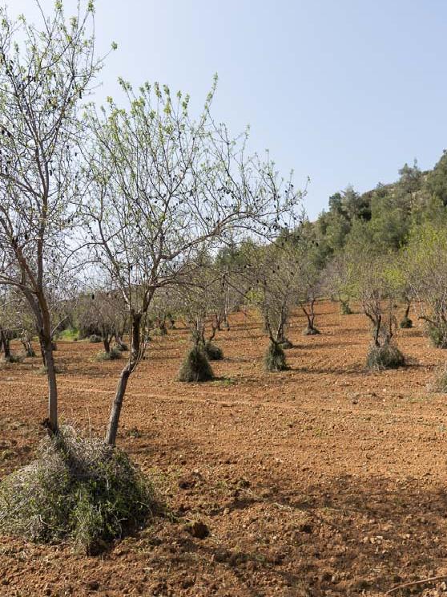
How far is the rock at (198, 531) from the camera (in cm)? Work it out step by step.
Edge pixels: (183, 530), (209, 530)
Physical span ≈ 23.4 cm
Span in pixels = 209 − 183 = 26 px
Focal length ≈ 510 px
Depth = focal length × physical span / span in pixels = 510 × 23.4 / 26 = 459.0 cm
